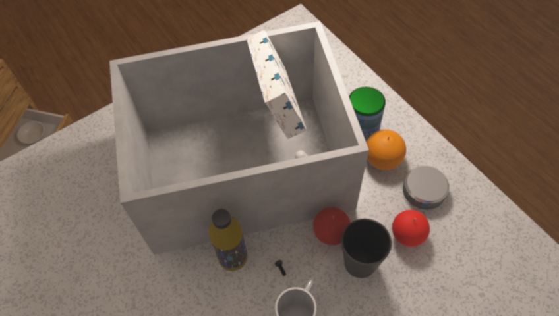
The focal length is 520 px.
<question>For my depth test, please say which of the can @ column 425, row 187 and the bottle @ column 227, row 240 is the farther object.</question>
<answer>The can.</answer>
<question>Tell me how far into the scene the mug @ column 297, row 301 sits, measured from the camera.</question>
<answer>91.3 centimetres.</answer>
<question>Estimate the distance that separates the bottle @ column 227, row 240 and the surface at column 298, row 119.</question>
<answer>23.7 centimetres.</answer>
